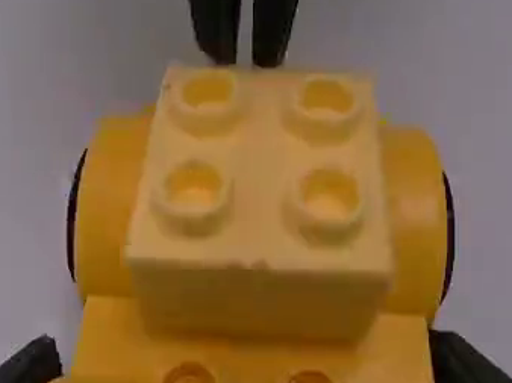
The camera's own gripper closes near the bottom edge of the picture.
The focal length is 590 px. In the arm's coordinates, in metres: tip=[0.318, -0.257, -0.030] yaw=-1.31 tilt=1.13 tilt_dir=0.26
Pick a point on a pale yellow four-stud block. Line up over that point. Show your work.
Pale yellow four-stud block: at (258, 196)
Going straight down, the gripper lands at: (244, 368)
Gap right in the image ≈ 0.003 m
Gap up in the image ≈ 0.010 m
Image right, in the arm's axes = (cos(yaw), sin(yaw)) = (cos(-1.31), sin(-1.31)) = (0.258, -0.966)
Image up, in the arm's axes = (-sin(yaw), cos(yaw)) = (0.966, 0.258)
Move = gap right × image right + gap up × image up = 0.003 × (0.258, -0.966) + 0.010 × (0.966, 0.258) = (0.010, 0.000) m
Goal = tip + move = (0.318, -0.257) + (0.010, 0.000) = (0.328, -0.257) m
Distance to move = √(0.010² + 0.000²) = 0.010 m
Lined up before moving (within 0.02 m)? 0.010 < 0.02, so yes
